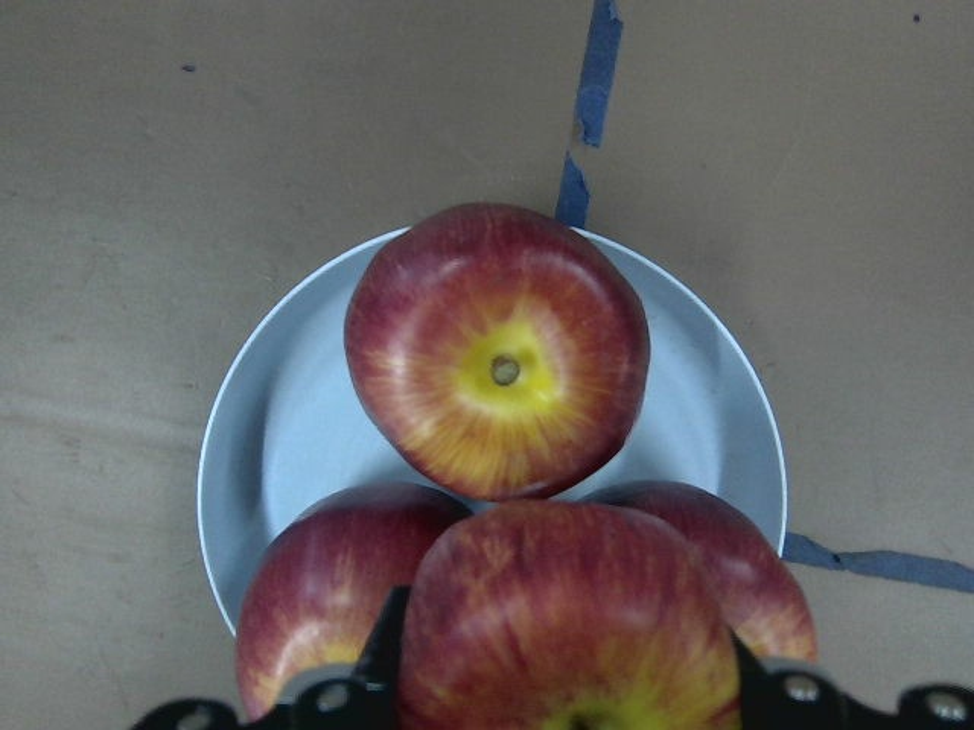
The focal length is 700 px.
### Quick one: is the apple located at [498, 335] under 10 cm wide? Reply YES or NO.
YES

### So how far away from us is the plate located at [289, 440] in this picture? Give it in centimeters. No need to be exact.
Around 23 cm

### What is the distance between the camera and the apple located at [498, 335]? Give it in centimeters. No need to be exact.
Around 16 cm

